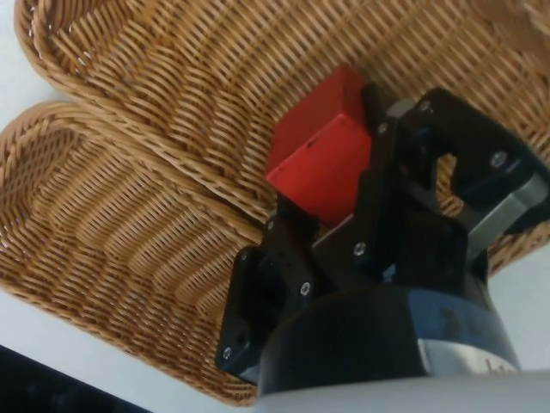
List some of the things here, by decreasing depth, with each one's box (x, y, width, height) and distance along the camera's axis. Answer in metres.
- brown wicker basket: [0, 103, 260, 301]; 0.421 m
- brown wicker basket: [15, 0, 535, 222]; 0.304 m

